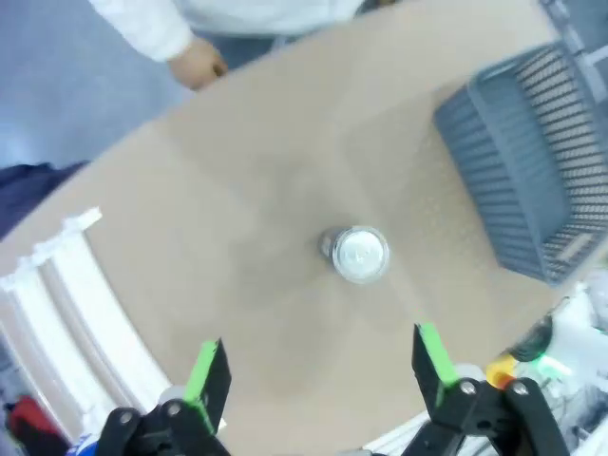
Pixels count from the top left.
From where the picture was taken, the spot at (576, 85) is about 37.7 cm away.
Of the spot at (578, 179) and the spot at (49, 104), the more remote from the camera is the spot at (49, 104).
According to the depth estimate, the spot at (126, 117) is 119.8 cm from the camera.
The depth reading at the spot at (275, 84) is 44.5 cm.
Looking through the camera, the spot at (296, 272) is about 46.1 cm away.
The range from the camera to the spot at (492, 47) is 47.0 cm.
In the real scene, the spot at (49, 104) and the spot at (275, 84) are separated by 134.9 cm, point to point.
